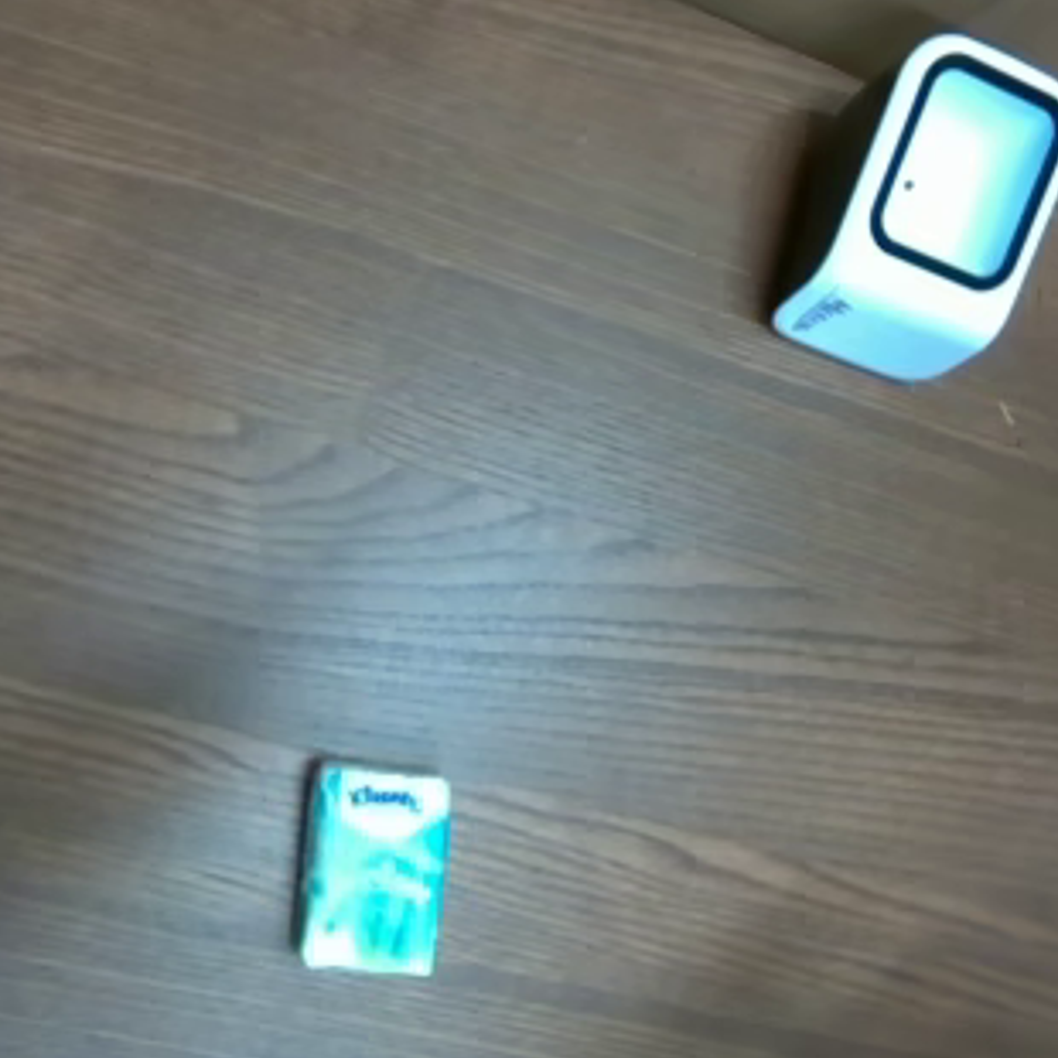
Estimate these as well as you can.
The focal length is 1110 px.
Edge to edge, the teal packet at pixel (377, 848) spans 53 mm.
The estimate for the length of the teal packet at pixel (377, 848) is 75 mm.
